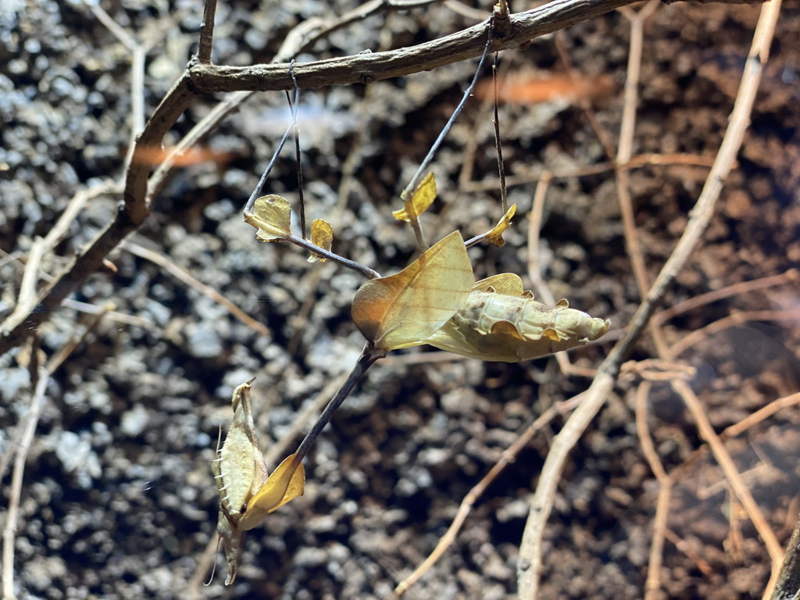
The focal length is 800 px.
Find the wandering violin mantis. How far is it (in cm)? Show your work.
Location: (385, 330)
Edges: (217, 477), (512, 213)
Size in pixels = sqrt((512 - 217)^2 + (477 - 213)^2) = 396 px
Physical size ≈ 7.6 cm
Distance = focal length * physical size / size in pixels = 800 * 7.6 / 396 = 15.4 cm
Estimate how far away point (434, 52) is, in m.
0.144
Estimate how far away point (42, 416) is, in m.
0.228
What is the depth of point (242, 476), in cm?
16.0
